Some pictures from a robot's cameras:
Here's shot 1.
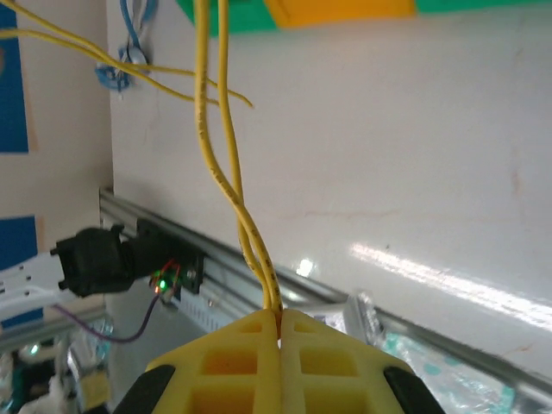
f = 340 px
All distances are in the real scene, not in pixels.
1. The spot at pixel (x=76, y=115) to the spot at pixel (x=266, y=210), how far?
Close to 53.5 centimetres.
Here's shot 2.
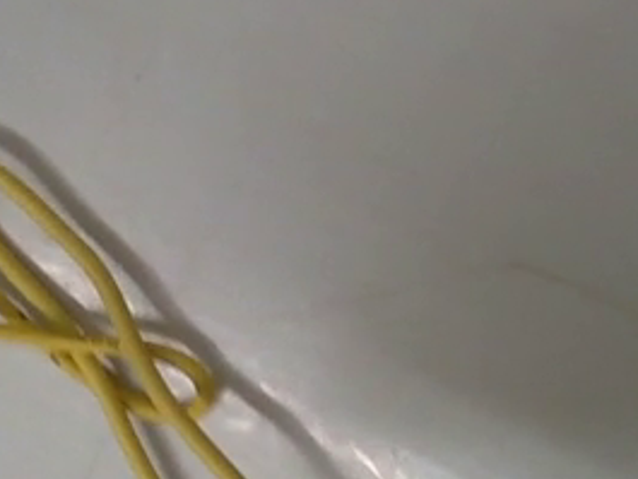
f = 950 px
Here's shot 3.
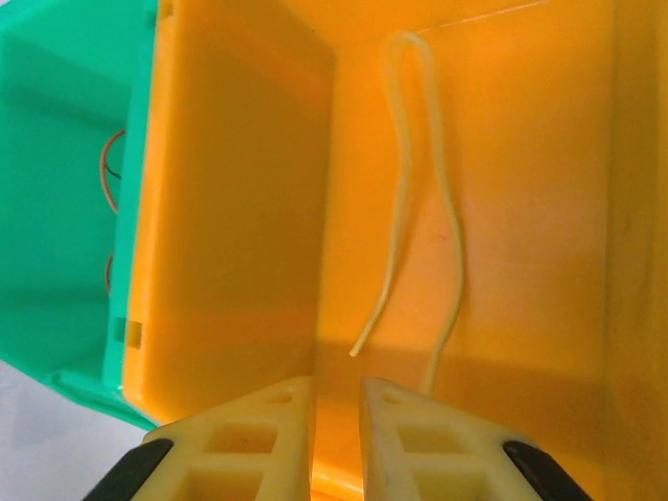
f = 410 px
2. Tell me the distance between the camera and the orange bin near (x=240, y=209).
Depth: 12.9 centimetres.
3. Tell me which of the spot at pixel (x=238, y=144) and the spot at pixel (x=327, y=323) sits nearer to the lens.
Closer: the spot at pixel (x=238, y=144)
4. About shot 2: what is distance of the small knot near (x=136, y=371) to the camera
13.8 centimetres, roughly.
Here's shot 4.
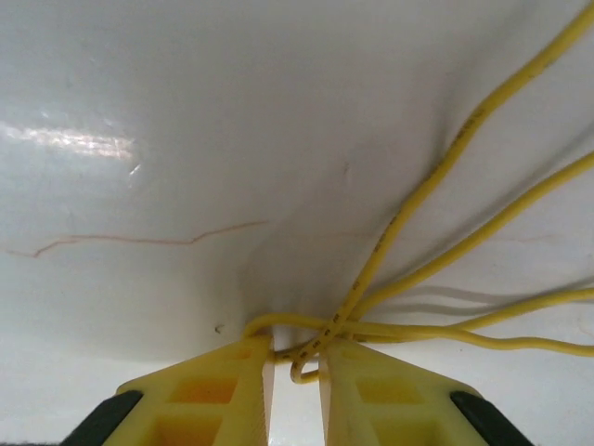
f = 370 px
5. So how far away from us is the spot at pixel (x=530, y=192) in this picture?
Roughly 7.8 centimetres from the viewpoint.
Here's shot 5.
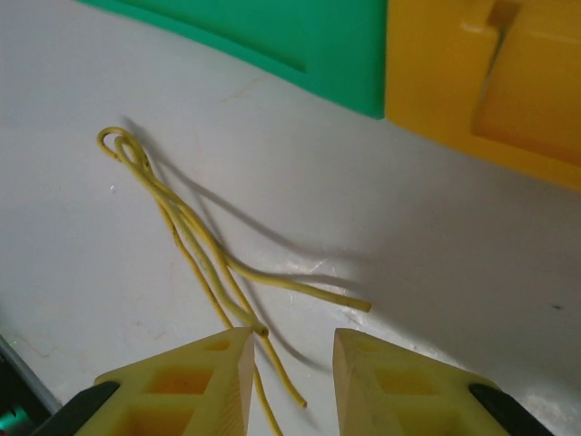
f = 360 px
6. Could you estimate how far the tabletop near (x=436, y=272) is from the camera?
I'd estimate 9.9 centimetres.
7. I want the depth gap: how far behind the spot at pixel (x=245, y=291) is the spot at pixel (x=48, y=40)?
My estimate is 4.6 centimetres.
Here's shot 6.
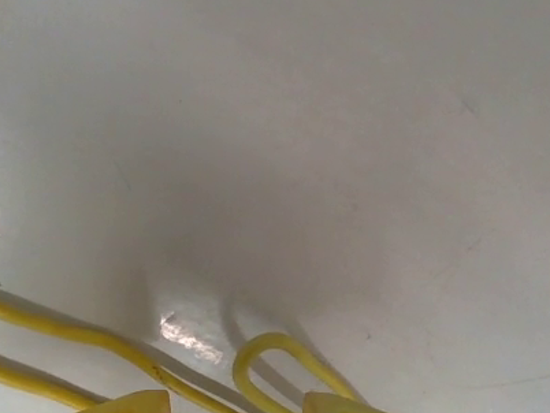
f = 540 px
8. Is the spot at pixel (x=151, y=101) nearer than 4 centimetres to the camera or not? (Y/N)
N
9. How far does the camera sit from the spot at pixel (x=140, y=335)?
The depth is 10.4 centimetres.
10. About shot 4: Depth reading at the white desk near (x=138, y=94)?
Looks like 6.0 centimetres.
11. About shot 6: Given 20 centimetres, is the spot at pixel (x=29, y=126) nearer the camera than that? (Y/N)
Y
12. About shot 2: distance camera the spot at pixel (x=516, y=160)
The spot at pixel (x=516, y=160) sits about 12.3 centimetres away.
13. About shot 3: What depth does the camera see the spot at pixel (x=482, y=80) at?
Its depth is about 14.0 centimetres.
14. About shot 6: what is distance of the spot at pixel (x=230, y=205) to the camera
I'd say 10.0 centimetres.
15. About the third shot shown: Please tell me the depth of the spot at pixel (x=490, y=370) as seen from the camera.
Looks like 13.2 centimetres.
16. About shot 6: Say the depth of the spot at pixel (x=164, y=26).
Close to 8.8 centimetres.
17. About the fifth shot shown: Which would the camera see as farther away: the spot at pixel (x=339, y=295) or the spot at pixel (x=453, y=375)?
That's the spot at pixel (x=339, y=295).
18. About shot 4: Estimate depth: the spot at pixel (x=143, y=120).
Roughly 6.3 centimetres.
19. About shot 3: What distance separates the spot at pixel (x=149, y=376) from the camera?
Close to 10.5 centimetres.
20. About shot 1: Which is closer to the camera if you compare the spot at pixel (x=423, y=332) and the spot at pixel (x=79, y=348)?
the spot at pixel (x=423, y=332)
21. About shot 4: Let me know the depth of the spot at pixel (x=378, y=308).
It's about 9.1 centimetres away.
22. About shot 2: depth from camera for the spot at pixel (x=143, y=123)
13.4 centimetres, roughly.
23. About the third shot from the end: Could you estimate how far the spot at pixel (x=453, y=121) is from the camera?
6.8 centimetres.
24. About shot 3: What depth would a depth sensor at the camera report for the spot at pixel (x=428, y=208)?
It's 14.7 centimetres away.
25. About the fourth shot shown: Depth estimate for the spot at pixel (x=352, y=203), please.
7.5 centimetres.
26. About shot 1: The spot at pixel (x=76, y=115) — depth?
The camera is 68.1 centimetres from the spot at pixel (x=76, y=115).
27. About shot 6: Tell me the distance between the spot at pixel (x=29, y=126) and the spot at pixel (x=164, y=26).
Approximately 2.8 centimetres.
